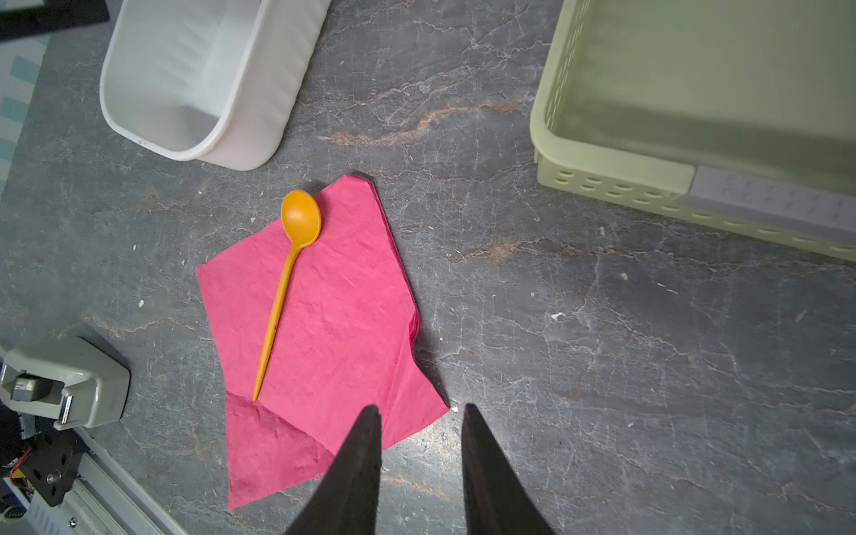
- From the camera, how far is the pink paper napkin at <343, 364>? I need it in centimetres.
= 24.0
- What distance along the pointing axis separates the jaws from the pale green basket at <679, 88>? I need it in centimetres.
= 15.0
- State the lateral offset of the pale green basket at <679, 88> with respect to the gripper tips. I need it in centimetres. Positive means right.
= 16.6
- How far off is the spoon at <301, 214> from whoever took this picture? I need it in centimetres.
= 24.9
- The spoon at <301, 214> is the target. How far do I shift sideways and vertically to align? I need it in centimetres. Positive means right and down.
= [-9.5, -0.4]
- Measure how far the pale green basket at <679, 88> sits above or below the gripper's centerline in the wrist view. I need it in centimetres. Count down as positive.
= -9.1
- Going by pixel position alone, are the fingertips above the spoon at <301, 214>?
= no
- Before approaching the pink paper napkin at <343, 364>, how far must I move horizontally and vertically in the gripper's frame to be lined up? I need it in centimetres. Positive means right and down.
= [-5.9, 9.3]
